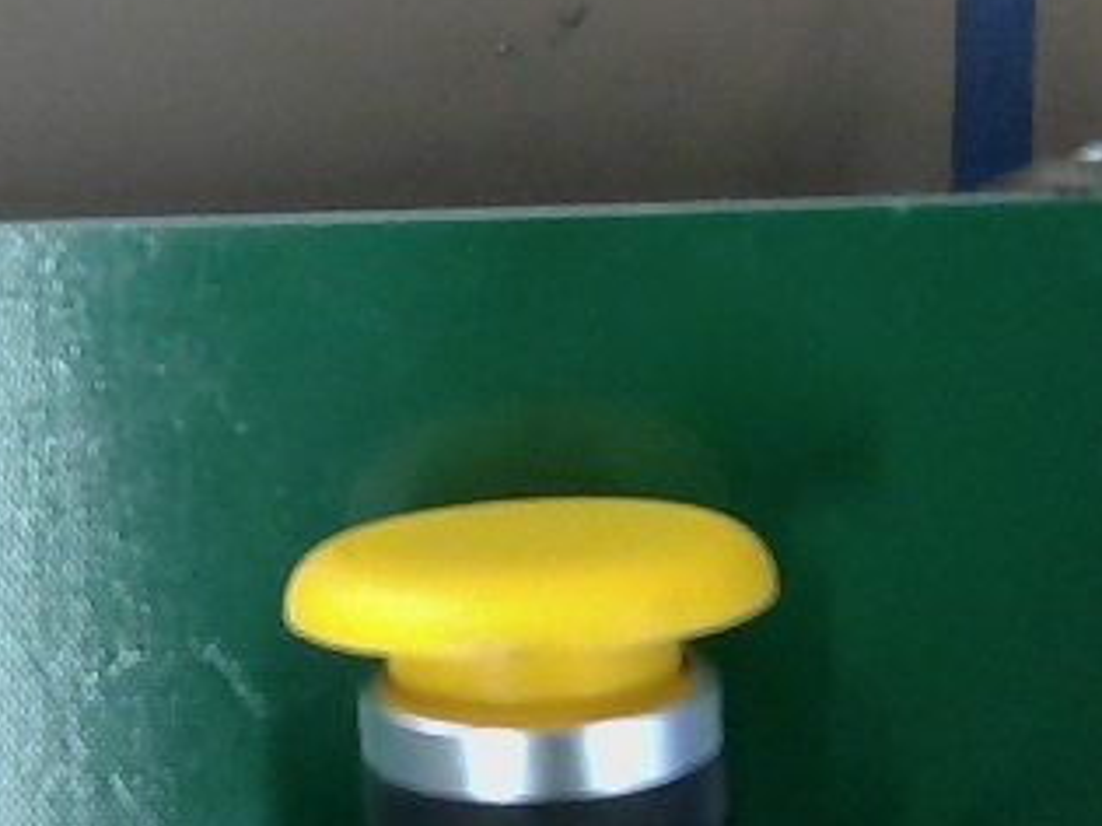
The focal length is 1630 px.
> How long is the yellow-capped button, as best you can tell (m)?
0.040 m
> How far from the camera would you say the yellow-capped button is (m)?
0.125 m
